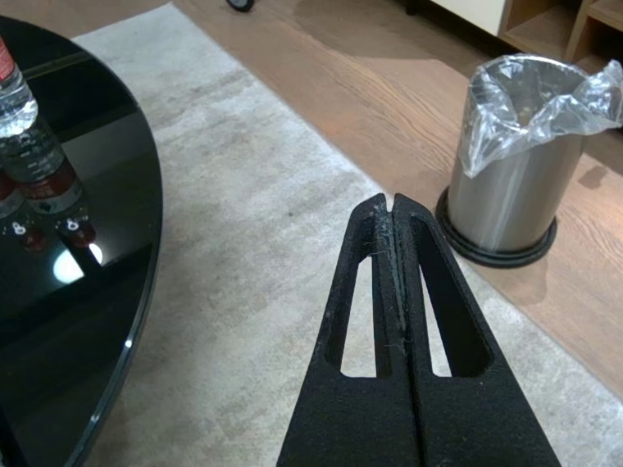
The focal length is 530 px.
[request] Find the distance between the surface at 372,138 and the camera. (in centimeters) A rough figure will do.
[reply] 121
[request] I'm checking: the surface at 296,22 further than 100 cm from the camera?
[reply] Yes.
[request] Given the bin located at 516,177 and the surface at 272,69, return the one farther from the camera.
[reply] surface at 272,69
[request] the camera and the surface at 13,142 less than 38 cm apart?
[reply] No.
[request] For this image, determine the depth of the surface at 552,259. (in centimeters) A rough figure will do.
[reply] 96
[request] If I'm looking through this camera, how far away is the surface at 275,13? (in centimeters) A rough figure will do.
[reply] 160
